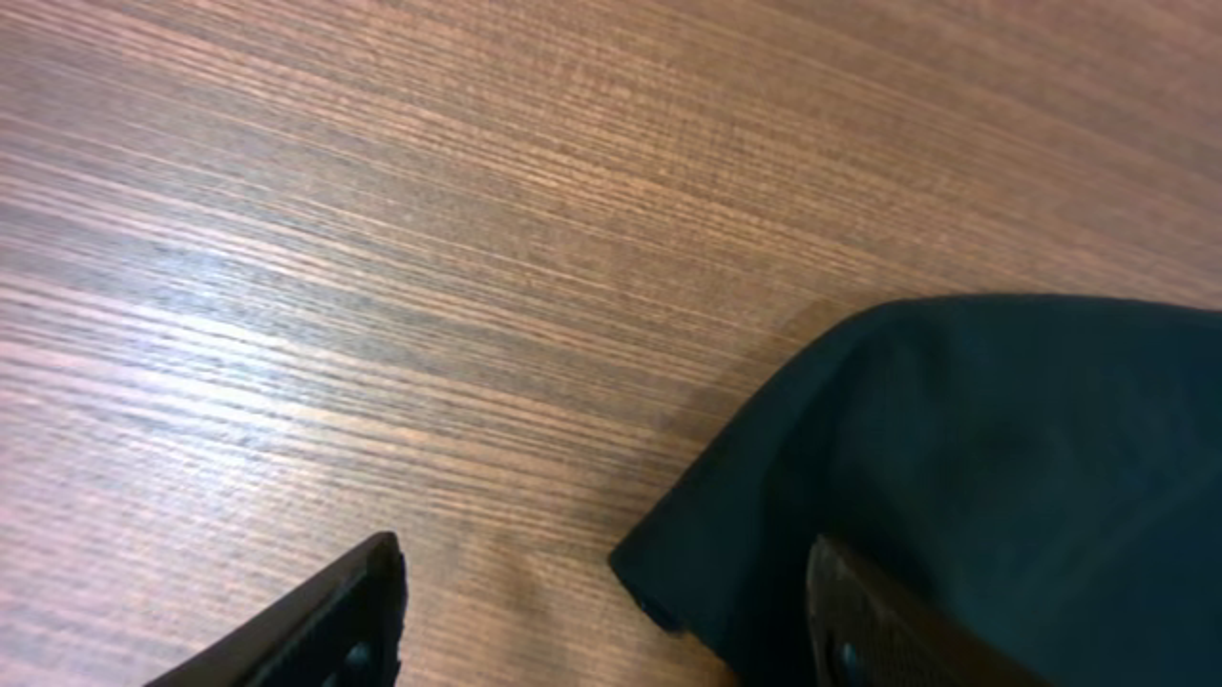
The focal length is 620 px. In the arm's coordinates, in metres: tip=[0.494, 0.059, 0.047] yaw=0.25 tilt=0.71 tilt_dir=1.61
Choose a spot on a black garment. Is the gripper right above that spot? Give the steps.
Black garment: at (982, 436)
Where the gripper would land: (562, 538)
Offset right in the image ≈ 0.113 m
Offset up in the image ≈ 0.027 m
Image right, in the arm's axes = (cos(yaw), sin(yaw)) = (cos(0.25), sin(0.25)) = (0.969, 0.247)
Image up, in the arm's axes = (-sin(yaw), cos(yaw)) = (-0.247, 0.969)
Move = offset right × image right + offset up × image up = 0.113 × (0.969, 0.247) + 0.027 × (-0.247, 0.969) = (0.103, 0.054) m
New position = tip + move = (0.494, 0.059) + (0.103, 0.054) = (0.597, 0.113) m
Length of the move = √(0.103² + 0.054²) = 0.116 m
Lined up (within 0.02 m)? 0.116 ≥ 0.02, so no
